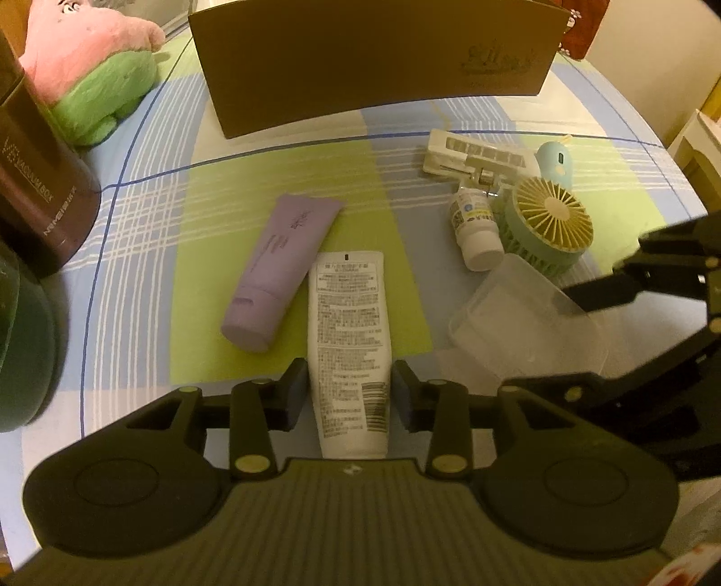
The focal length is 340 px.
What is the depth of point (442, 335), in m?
0.182
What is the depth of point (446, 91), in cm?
27.3
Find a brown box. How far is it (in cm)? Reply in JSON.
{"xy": [374, 58], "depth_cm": 22.2}
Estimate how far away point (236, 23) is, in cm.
16.1
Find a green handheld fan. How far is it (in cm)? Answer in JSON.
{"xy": [547, 225], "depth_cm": 17.7}
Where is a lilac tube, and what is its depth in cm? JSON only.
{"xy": [282, 274], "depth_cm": 17.5}
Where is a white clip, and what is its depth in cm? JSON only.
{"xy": [480, 153], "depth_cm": 21.4}
